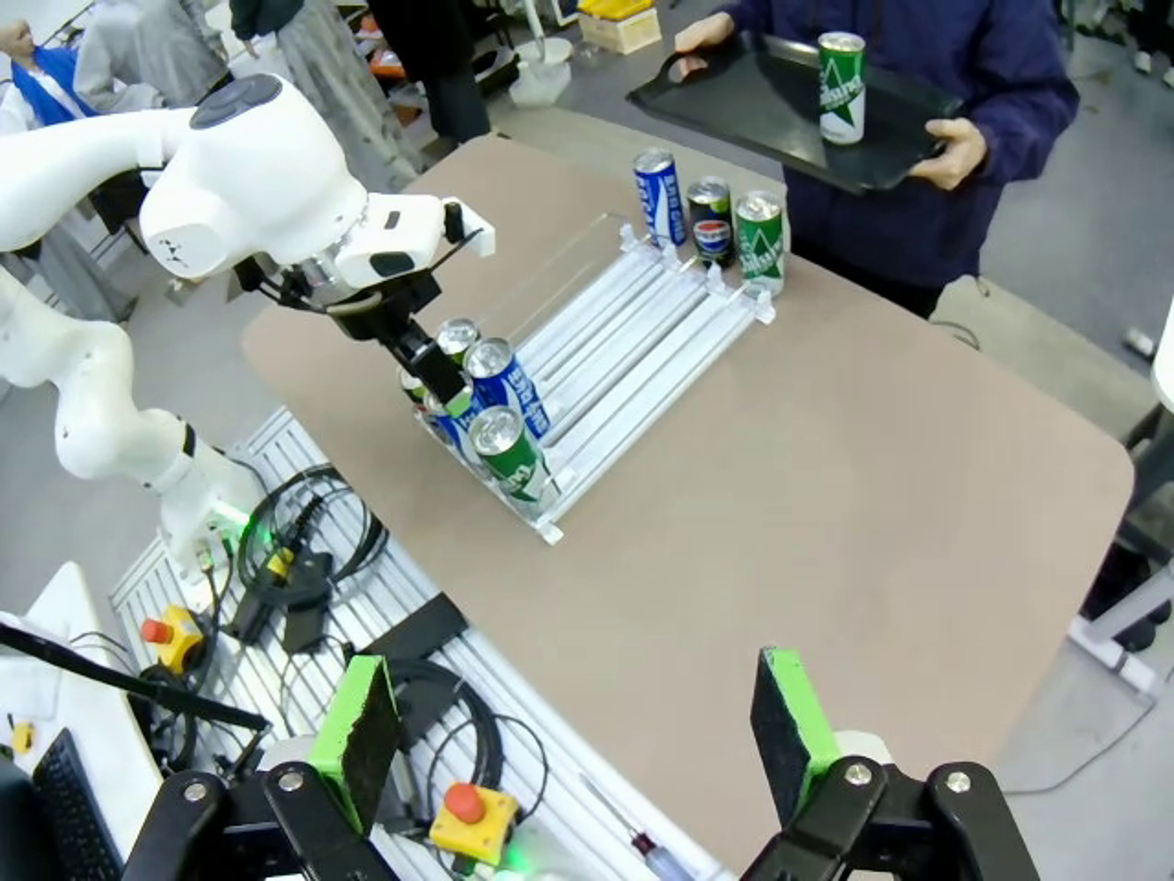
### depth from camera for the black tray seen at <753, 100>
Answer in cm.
71.3

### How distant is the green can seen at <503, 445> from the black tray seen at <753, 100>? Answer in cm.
51.8

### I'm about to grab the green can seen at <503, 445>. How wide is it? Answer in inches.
1.9

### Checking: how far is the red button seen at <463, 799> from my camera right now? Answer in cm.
62.3

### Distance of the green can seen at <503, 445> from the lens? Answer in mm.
592

